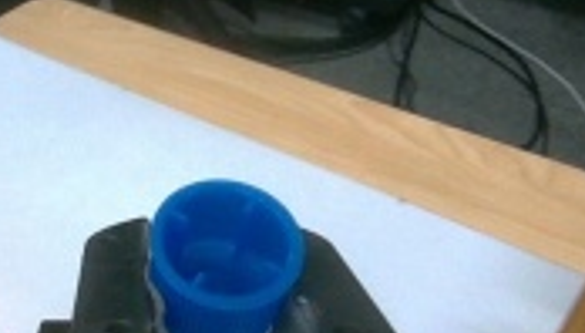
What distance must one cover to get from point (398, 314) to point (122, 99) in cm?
23.4

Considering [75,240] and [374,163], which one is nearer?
[75,240]

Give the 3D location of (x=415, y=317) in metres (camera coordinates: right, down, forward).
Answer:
(0.052, 0.067, 0.336)

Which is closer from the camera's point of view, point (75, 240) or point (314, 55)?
point (75, 240)

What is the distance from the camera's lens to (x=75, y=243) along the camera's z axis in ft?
1.210

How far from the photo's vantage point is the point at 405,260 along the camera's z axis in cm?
36.3

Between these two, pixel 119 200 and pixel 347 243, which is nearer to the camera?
pixel 347 243

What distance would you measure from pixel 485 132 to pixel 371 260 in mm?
1204

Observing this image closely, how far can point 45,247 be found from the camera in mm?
365

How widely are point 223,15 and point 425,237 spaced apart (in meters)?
1.336

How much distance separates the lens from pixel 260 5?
1639 millimetres

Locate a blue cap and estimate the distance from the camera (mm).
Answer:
(226, 247), 77 mm

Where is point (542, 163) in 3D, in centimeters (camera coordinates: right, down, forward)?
(13.7, 0.0, 45.3)

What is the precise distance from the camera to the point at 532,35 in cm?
179.0

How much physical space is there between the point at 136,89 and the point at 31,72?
0.075 metres

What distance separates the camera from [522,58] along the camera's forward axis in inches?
67.38

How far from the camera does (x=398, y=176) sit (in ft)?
1.456

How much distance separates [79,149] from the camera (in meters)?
0.430
